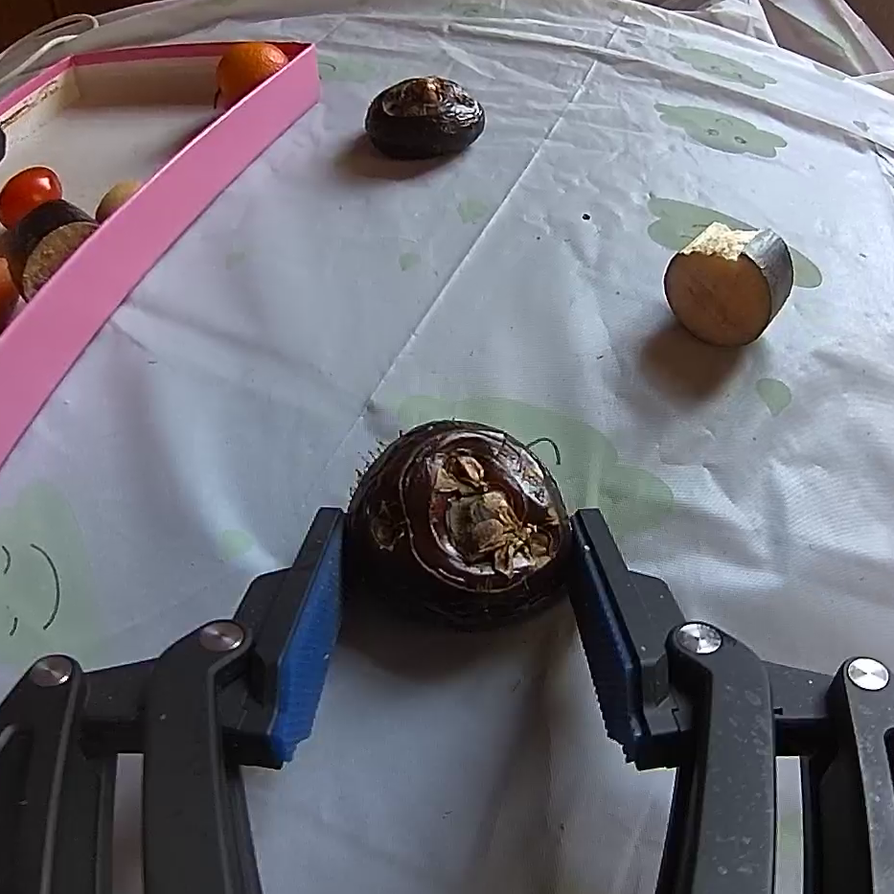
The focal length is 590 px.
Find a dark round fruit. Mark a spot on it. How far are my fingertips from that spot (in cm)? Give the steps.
Where the fingertips would meet: at (461, 533), depth ≈ 12.9 cm
Dark round fruit: at (458, 516), depth ≈ 10.7 cm
Ahead = object depth - fingertip depth = 10.7 - 12.9 = -2.2 cm
Right of the fingertips ≈ -0.1 cm
Down from the fingertips ≈ -1.0 cm
Distance = √(ahead² + right² + down²) = √((-2.2)² + (-0.1)² + (-1.0)²) = 2.4 cm
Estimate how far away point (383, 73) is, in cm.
28.8
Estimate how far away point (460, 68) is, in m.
0.289
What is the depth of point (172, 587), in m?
0.114
